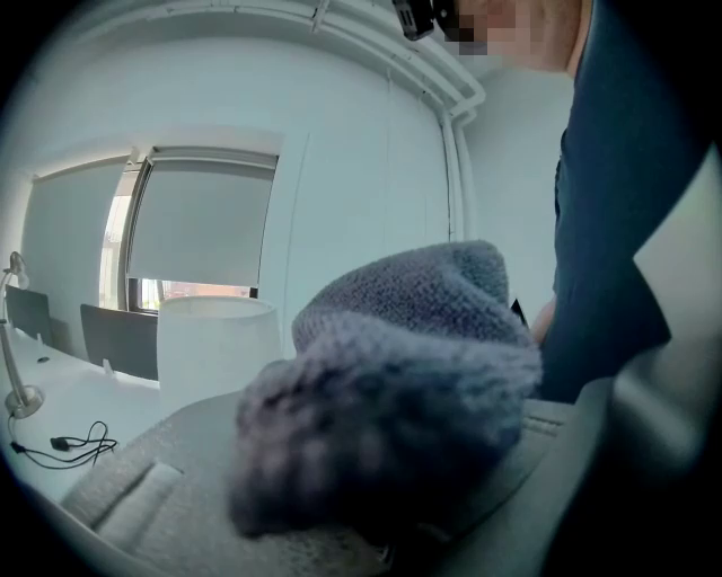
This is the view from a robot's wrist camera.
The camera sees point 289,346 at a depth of 63 cm.
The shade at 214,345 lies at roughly 10 cm from the camera.
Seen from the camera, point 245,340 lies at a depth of 11 cm.
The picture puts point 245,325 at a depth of 11 cm.
